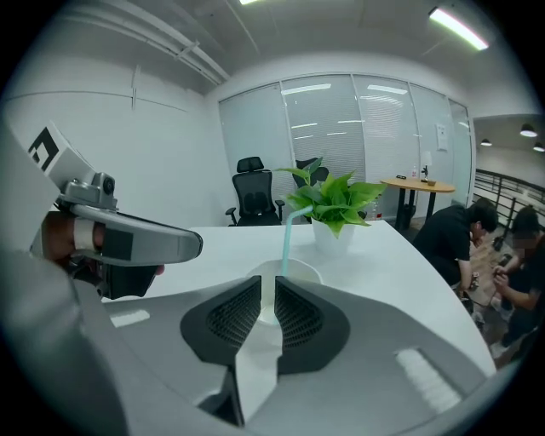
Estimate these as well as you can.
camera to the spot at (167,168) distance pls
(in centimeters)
124.3 cm
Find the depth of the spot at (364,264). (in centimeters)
23.4 cm
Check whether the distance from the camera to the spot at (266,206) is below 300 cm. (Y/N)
Y
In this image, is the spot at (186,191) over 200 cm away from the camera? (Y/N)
N
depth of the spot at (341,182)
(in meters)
0.250 m
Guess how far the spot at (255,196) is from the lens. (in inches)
63.2 in
